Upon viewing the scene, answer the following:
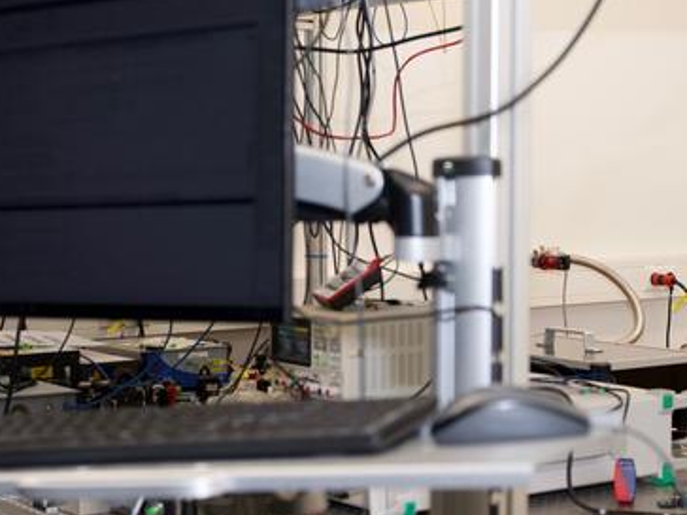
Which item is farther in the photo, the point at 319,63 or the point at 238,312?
the point at 319,63

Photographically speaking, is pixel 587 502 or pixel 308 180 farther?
pixel 587 502

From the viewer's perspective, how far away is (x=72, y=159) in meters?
1.30

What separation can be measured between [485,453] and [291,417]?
6.6 inches

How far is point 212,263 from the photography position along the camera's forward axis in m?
1.22

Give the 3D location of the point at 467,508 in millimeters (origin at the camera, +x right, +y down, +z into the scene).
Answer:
(102, 207, 1188)

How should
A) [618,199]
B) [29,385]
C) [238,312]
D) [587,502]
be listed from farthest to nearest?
[618,199] → [29,385] → [587,502] → [238,312]

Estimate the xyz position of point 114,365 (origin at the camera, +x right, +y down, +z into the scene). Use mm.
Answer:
(-419, 197, 2635)

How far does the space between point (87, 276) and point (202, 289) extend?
14 centimetres

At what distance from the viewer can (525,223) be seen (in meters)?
1.21

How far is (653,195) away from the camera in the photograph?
486 centimetres

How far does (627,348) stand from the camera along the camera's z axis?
2.46m

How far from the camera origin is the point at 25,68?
1317 mm

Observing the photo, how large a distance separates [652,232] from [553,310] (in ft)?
1.79

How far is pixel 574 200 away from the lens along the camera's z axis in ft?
15.3

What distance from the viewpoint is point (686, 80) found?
4.92 m

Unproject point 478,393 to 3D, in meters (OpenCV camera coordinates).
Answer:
(0.09, 0.09, 0.99)

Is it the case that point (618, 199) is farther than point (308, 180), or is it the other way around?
point (618, 199)

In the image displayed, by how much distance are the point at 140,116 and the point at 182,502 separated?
75 cm

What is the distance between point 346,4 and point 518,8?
119 cm

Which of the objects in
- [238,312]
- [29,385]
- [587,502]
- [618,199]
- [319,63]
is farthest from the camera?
[618,199]

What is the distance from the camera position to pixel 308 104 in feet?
8.44

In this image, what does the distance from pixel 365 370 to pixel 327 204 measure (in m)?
0.86
